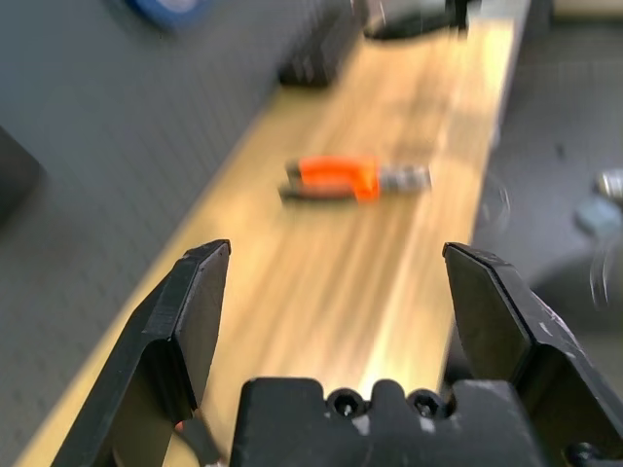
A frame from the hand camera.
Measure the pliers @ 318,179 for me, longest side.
About 15.0 cm.
